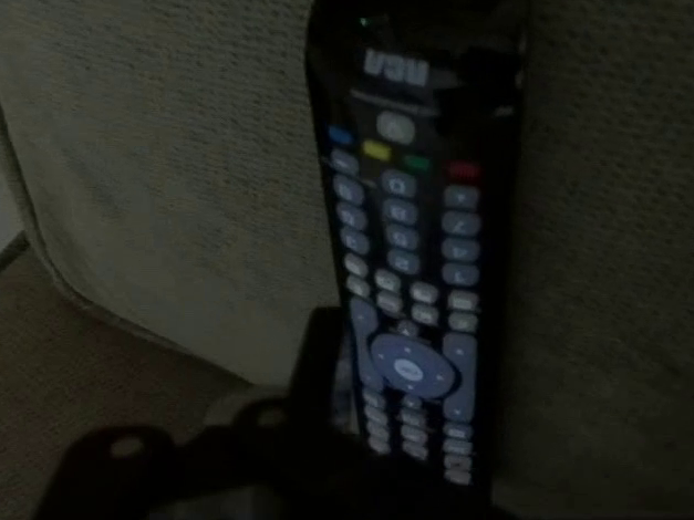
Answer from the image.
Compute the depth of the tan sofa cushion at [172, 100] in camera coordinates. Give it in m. Maybe 0.249 m.
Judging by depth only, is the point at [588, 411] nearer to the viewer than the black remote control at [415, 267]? no
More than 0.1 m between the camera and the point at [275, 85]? yes
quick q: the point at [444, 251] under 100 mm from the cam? no
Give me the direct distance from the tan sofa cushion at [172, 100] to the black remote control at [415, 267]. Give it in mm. I get 101 mm.
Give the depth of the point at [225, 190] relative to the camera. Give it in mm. Depth: 266 mm.
